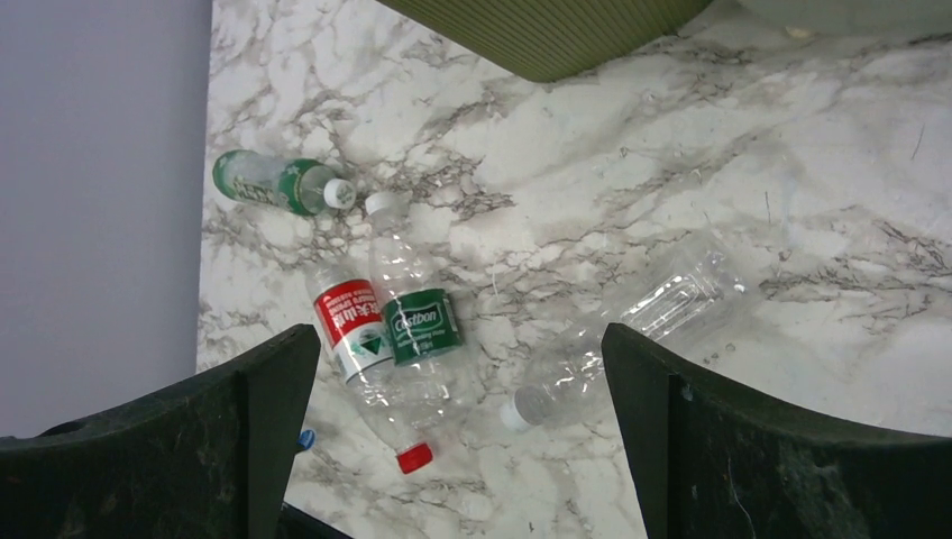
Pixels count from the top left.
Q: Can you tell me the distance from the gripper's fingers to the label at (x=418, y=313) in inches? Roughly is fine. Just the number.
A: 11
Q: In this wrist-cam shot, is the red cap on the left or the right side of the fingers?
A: left
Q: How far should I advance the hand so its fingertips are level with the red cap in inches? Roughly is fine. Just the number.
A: 3
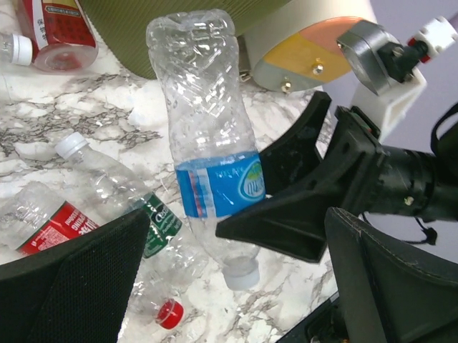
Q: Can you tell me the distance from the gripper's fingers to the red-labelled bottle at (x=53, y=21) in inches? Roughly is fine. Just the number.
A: 13
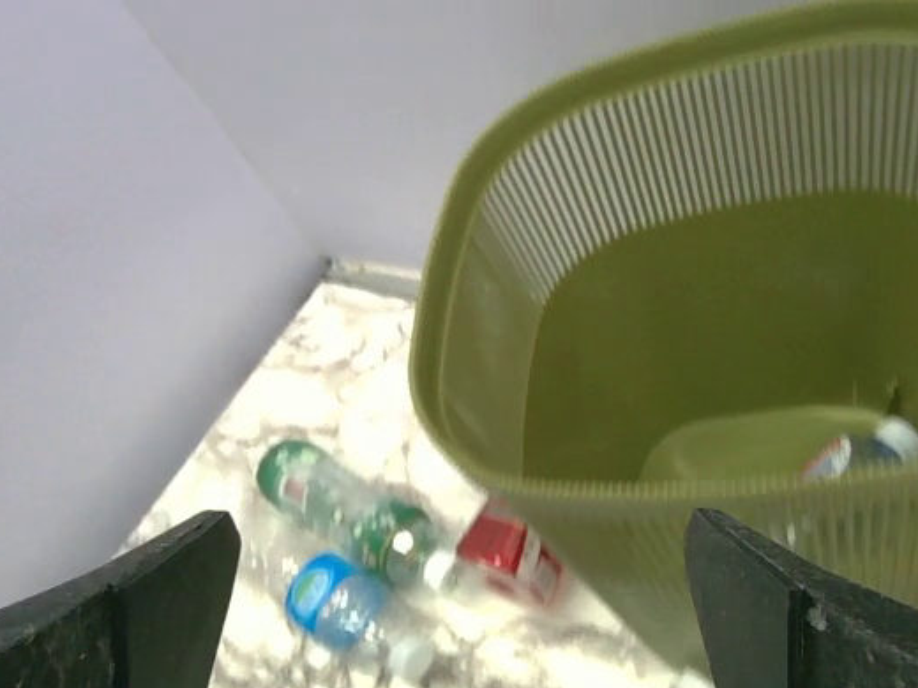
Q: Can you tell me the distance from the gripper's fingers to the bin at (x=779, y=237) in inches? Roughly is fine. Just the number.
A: 14
